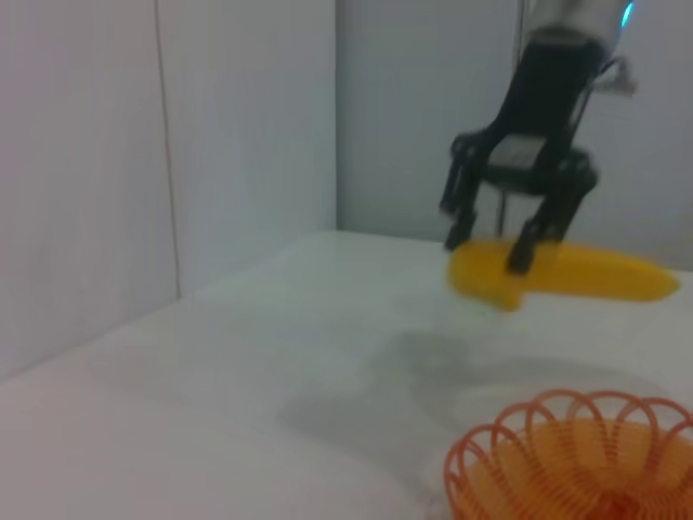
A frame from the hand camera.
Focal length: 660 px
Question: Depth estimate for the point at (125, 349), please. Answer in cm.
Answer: 57.0 cm

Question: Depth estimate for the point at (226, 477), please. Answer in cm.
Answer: 39.2 cm

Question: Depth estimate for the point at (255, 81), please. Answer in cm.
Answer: 76.5 cm

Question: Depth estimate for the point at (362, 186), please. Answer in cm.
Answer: 97.9 cm

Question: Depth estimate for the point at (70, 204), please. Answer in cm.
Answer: 54.9 cm

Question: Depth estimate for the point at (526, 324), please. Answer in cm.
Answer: 62.4 cm

